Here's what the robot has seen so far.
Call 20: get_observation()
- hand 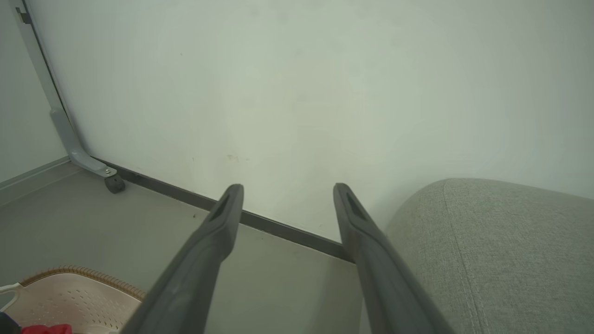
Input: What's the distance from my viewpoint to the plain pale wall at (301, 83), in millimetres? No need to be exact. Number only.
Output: 393
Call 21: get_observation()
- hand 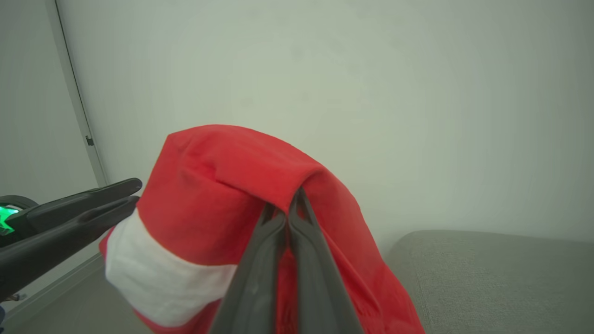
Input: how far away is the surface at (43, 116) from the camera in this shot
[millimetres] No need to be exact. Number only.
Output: 651
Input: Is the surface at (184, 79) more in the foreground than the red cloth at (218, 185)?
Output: No.
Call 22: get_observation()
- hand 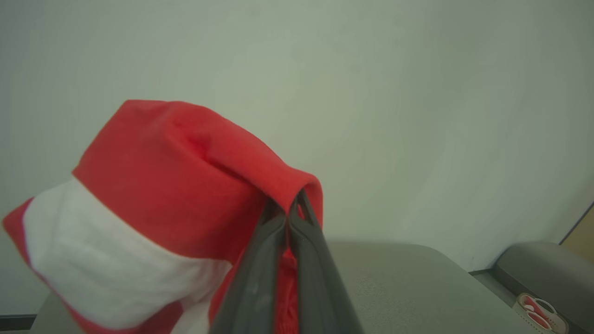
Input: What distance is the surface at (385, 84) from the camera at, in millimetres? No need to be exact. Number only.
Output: 414
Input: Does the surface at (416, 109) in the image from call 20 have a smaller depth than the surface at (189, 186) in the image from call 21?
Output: No.
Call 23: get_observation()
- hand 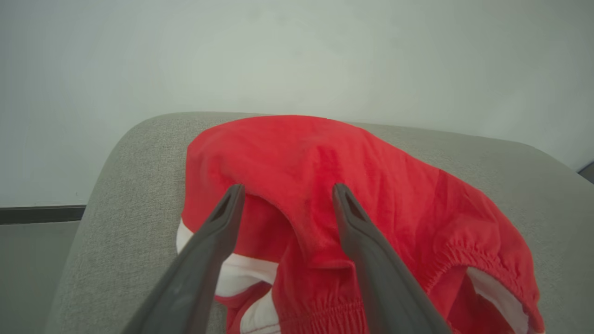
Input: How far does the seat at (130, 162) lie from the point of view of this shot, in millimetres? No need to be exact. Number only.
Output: 215
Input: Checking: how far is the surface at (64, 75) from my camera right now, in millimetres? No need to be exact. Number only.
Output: 299
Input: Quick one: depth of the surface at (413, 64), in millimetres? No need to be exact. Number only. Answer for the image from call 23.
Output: 384
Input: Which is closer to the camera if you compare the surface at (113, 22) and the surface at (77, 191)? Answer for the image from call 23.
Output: surface at (113, 22)
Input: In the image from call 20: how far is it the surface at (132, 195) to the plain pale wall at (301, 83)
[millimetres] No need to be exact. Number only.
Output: 642
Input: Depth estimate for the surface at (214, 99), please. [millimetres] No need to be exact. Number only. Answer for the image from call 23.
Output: 368
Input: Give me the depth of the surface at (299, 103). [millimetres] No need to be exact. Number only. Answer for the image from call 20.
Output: 413
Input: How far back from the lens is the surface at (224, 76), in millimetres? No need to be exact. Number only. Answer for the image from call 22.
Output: 352
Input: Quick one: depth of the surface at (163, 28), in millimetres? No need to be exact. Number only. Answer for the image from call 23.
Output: 286
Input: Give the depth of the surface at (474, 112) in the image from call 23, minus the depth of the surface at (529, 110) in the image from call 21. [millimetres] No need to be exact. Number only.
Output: 100
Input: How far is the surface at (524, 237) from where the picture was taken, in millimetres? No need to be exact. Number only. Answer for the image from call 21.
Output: 457
